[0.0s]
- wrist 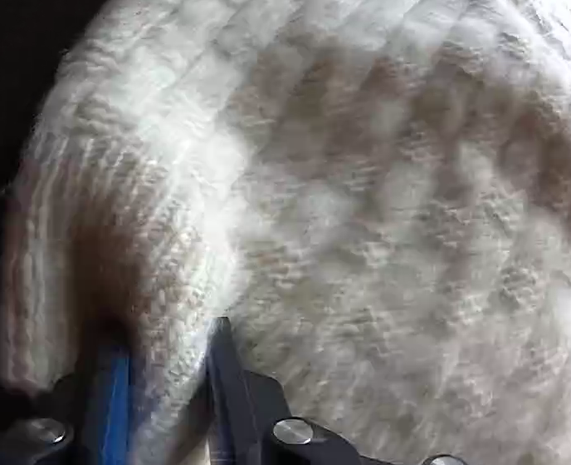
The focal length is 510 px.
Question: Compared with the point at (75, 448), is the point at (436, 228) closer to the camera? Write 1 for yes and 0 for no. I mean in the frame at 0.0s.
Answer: 0

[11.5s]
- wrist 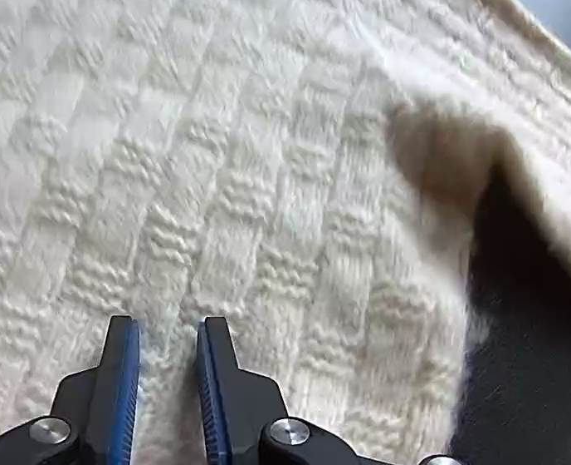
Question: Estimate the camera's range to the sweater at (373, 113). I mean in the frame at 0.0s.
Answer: I'd say 6.2 in.

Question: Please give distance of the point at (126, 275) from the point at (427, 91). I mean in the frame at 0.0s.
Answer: About 4.3 in apart.

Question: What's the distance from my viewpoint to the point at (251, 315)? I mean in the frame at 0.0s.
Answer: Roughly 5.1 in.

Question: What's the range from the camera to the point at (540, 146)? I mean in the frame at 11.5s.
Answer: I'd estimate 6.6 in.

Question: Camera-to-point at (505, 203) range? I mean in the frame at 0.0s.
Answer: About 6.0 in.

